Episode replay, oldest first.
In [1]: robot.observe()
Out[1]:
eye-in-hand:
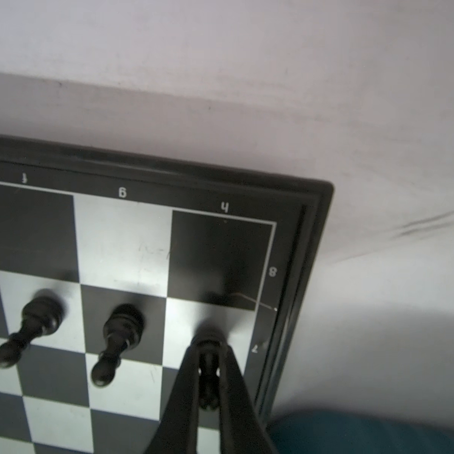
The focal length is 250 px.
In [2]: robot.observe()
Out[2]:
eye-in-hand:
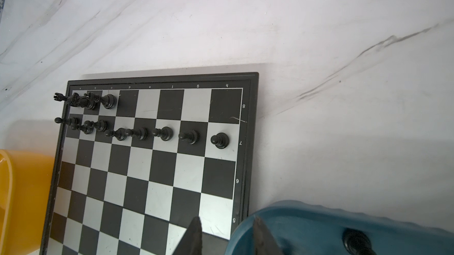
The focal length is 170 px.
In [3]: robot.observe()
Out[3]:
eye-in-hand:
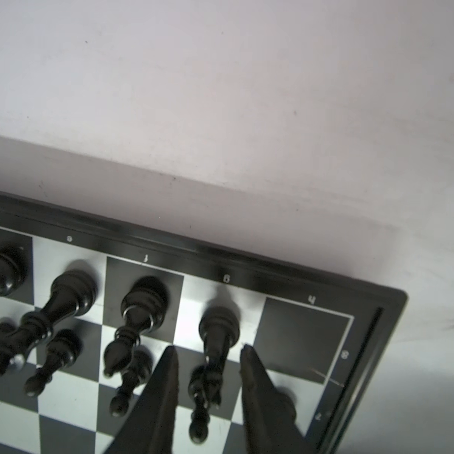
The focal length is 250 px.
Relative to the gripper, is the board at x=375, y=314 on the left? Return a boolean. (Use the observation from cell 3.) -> False
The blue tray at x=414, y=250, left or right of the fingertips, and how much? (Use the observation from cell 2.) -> 14.9 cm to the right.
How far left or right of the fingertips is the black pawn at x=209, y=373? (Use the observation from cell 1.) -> 0.2 cm to the right.
